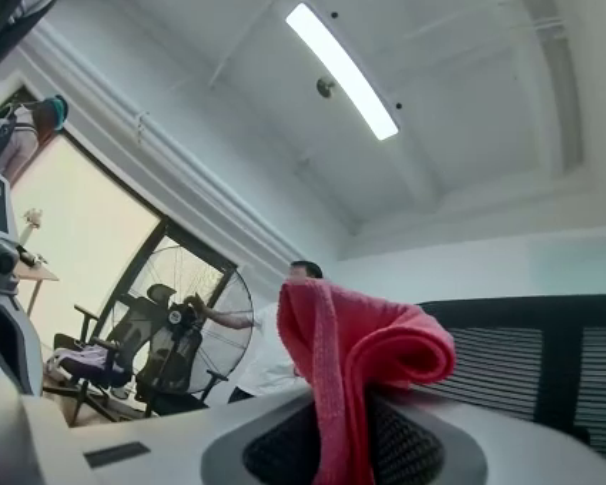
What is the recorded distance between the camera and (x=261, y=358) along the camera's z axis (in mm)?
1207

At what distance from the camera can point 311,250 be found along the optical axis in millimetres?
2789

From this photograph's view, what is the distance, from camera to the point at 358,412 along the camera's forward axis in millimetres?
73

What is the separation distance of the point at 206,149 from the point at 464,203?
284.4 cm

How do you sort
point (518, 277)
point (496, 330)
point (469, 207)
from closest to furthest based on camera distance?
point (496, 330), point (518, 277), point (469, 207)

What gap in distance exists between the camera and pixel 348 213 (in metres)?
3.187

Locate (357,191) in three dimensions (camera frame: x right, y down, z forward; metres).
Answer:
(0.712, -0.701, 2.860)

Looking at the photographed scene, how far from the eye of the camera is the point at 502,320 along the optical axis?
12.4 cm

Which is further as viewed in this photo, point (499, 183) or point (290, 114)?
point (290, 114)

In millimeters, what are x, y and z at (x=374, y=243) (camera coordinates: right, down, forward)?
(916, -7, 2689)

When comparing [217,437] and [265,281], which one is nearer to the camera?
[217,437]

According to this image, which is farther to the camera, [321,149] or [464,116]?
[321,149]

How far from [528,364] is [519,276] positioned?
1631mm

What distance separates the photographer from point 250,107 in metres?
2.569

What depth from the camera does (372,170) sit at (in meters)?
2.516

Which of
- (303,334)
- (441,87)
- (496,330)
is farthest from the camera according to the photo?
(441,87)

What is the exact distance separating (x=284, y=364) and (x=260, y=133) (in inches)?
100.23

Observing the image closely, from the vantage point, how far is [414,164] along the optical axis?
208.0 cm

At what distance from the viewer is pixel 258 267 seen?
2.508 metres

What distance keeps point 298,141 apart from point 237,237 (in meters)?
1.379

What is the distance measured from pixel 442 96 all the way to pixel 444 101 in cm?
5.8

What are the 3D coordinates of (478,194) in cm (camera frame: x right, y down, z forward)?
(188.4, -61.4, 189.3)

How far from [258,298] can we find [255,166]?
1.522 metres
